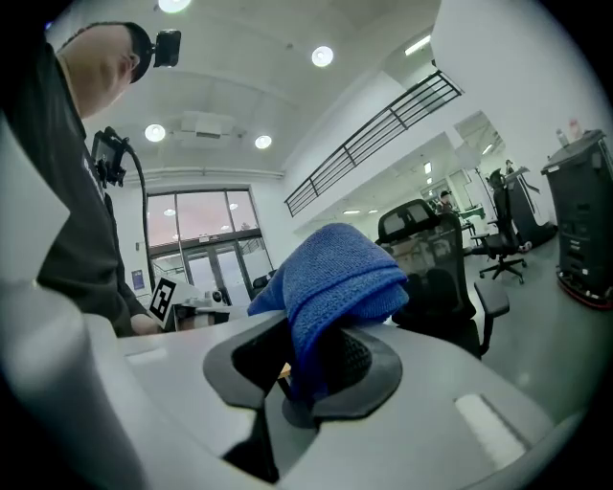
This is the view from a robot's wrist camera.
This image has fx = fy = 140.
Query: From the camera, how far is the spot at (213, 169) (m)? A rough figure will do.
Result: about 3.87 m
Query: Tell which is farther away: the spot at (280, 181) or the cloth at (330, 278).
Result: the spot at (280, 181)
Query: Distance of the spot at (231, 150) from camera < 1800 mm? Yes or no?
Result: no
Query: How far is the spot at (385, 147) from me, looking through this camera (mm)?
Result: about 2769 mm
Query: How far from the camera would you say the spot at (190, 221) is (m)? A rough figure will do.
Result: about 3.67 m
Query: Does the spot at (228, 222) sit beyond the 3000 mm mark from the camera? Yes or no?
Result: yes
